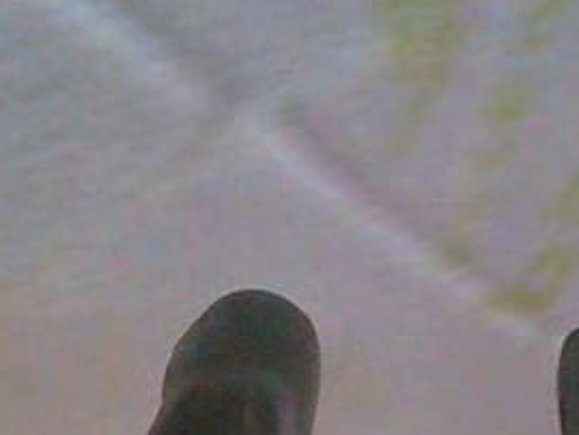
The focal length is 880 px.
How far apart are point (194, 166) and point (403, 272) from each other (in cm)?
5.1

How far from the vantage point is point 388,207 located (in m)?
0.160

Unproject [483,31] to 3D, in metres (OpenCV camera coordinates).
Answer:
(0.030, -0.029, 0.137)

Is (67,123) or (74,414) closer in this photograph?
(67,123)

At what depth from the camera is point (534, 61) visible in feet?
0.467

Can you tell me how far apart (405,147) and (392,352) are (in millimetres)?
57

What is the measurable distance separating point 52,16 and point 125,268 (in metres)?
0.048

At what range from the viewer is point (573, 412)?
0.293 feet

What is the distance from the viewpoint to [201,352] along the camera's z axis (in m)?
0.084

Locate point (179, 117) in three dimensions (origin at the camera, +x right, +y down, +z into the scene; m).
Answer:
(-0.017, -0.015, 0.136)

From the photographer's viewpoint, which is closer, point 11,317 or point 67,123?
point 67,123

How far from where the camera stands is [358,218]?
6.30 inches

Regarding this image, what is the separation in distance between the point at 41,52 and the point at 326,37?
40 mm

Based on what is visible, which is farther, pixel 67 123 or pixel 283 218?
pixel 283 218

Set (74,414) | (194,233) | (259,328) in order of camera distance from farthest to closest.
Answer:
(74,414)
(194,233)
(259,328)

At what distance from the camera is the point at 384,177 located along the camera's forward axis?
0.154 metres

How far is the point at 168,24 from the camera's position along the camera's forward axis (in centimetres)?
12.5

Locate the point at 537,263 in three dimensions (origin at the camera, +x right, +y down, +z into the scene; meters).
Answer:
(0.052, 0.010, 0.178)

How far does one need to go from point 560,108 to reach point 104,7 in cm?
7.8

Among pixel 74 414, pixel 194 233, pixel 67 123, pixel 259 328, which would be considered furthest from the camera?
pixel 74 414

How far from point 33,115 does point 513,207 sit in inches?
3.47

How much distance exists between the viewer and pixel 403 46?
13.5cm

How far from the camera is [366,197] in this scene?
0.157 m
